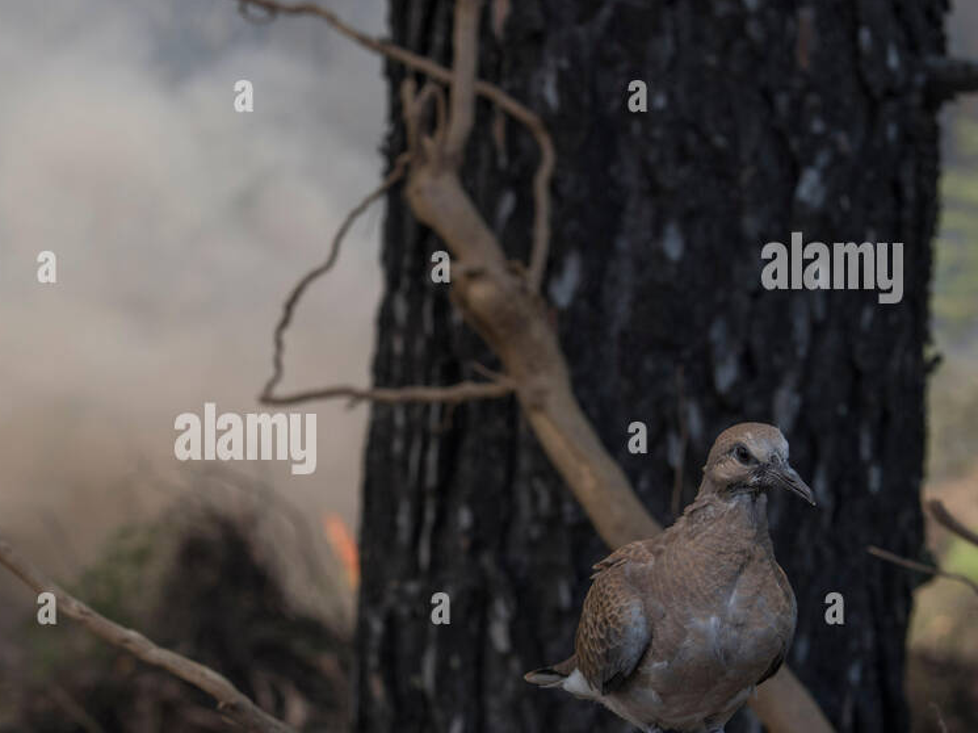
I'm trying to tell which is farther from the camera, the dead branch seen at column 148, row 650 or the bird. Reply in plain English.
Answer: Between the bird and the dead branch seen at column 148, row 650, the one that lies farther from the camera is the dead branch.
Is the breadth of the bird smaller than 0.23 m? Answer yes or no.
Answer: yes
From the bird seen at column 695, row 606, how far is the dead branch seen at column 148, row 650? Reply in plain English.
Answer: From the bird seen at column 695, row 606 to the dead branch seen at column 148, row 650 it is 0.42 m.
